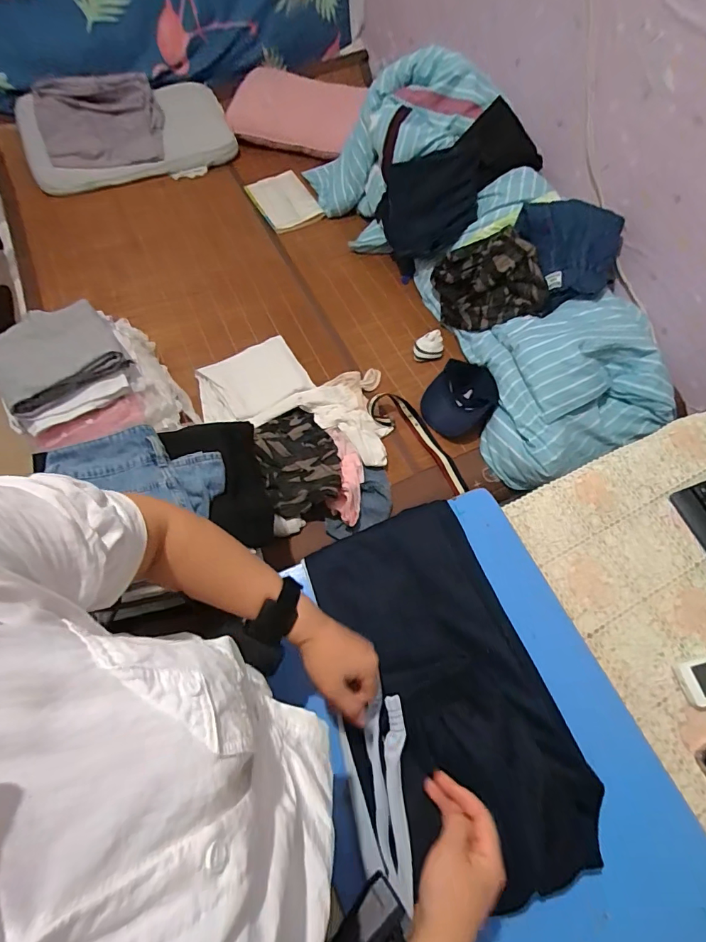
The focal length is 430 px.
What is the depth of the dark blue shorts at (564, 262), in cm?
112.4
